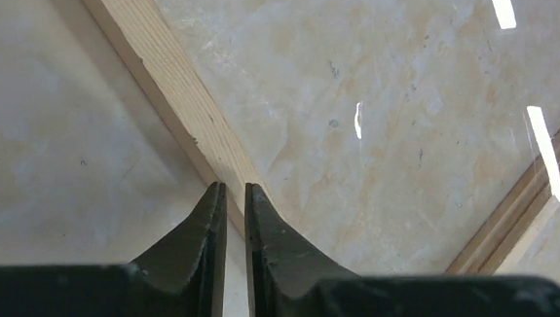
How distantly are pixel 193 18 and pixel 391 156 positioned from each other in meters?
0.13

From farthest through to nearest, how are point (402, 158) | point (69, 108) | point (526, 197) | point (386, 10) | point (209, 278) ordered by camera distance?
point (526, 197) → point (402, 158) → point (386, 10) → point (69, 108) → point (209, 278)

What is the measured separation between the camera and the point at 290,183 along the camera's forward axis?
19.7cm

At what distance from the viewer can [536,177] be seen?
314mm

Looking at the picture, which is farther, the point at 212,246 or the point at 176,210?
the point at 176,210

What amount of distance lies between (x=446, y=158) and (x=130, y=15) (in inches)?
7.90

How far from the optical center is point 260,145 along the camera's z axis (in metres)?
0.18

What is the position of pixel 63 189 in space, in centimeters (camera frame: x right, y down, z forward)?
(-7.6, 1.1, 14.0)

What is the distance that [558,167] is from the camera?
31.7 centimetres

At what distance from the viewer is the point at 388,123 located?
22.8 cm

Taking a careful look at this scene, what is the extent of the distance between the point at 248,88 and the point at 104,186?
71 mm

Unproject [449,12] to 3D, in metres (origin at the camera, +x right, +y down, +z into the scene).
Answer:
(0.095, -0.083, 0.243)

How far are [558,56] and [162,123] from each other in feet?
0.97

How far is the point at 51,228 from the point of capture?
0.459 feet

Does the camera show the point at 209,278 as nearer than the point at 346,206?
Yes

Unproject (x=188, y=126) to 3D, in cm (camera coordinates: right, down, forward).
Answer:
(-3.4, -1.2, 15.3)

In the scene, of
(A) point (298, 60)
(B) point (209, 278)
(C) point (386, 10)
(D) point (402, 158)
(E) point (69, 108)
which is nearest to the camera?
(B) point (209, 278)

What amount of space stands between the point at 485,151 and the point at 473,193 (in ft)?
0.09

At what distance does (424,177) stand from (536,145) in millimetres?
121

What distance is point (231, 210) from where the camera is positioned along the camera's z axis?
17.5cm

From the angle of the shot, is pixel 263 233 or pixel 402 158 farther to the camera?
pixel 402 158

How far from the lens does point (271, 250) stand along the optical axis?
90 mm

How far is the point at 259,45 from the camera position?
0.18 metres
